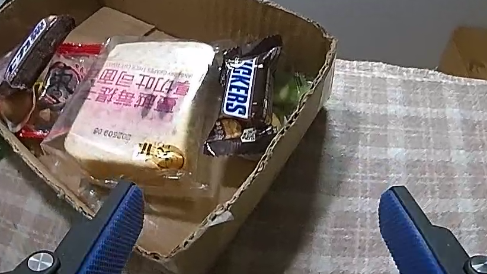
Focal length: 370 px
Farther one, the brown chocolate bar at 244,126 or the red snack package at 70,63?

red snack package

